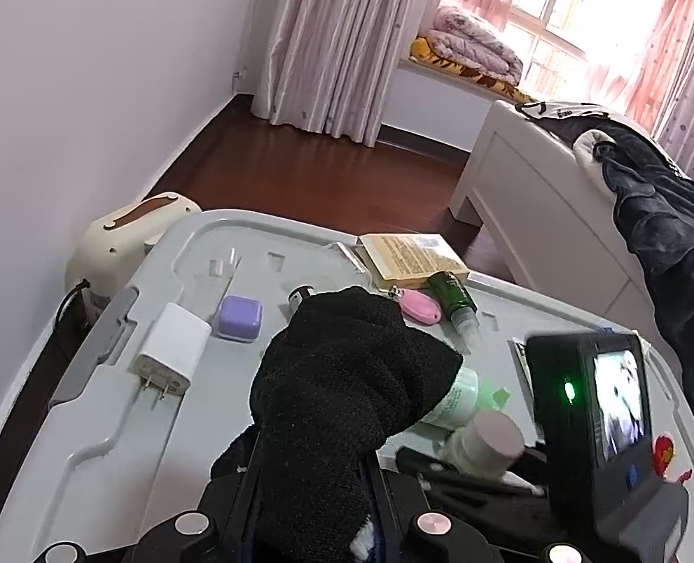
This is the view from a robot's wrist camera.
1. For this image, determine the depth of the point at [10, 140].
376mm
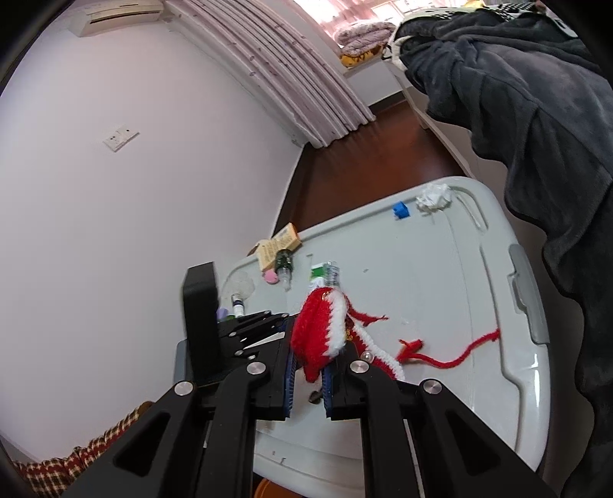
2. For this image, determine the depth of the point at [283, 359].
86mm
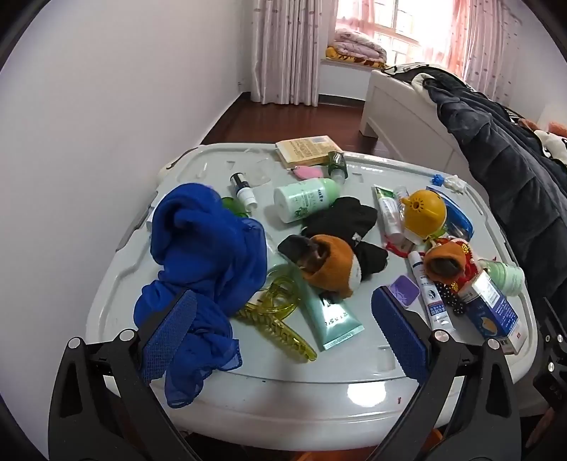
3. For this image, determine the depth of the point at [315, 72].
1446mm
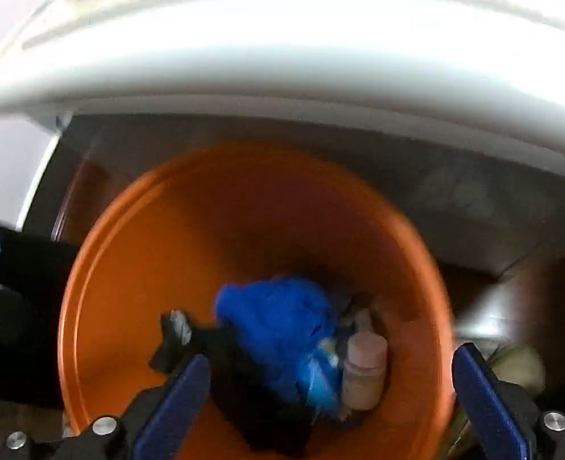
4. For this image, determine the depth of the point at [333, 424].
273mm
